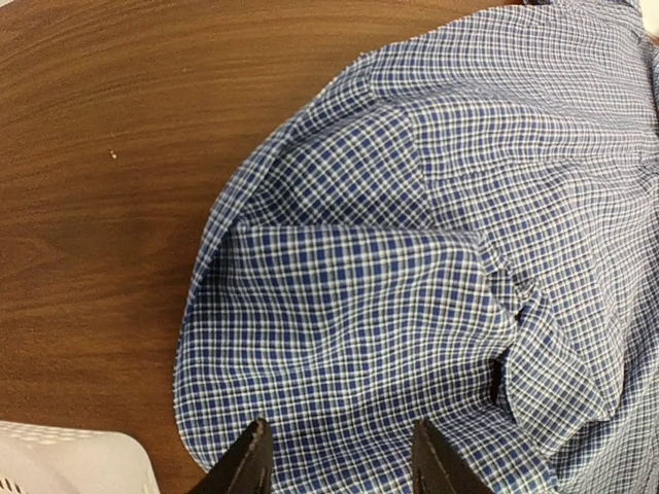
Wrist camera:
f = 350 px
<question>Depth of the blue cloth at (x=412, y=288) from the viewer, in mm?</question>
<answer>153 mm.</answer>
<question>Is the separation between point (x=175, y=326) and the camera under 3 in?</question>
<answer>no</answer>
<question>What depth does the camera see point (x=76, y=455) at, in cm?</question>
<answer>Estimated at 13.6 cm.</answer>
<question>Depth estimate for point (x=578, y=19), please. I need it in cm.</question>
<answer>Point (x=578, y=19) sits about 19.2 cm away.</answer>
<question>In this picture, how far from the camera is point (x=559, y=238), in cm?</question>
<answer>16.8 cm.</answer>
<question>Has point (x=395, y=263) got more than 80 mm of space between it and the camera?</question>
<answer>yes</answer>
